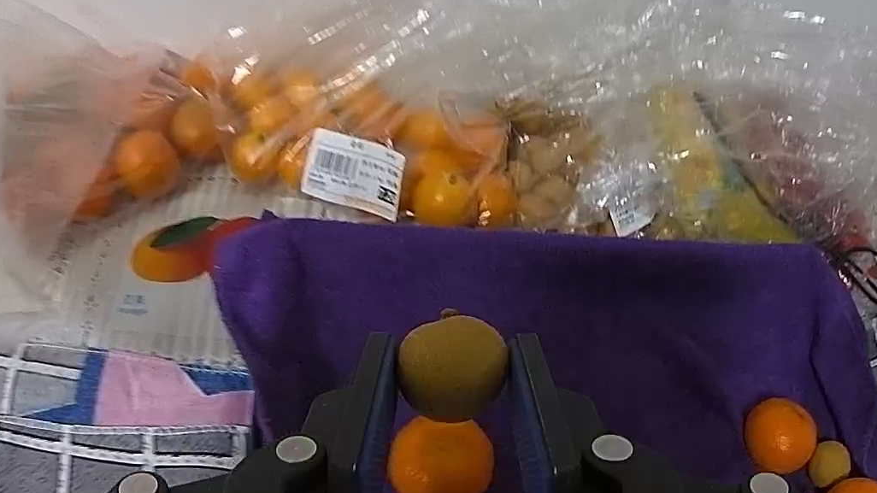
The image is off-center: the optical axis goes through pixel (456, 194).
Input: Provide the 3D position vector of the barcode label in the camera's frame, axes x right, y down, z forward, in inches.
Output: [-2.0, -1.0, 10.8]
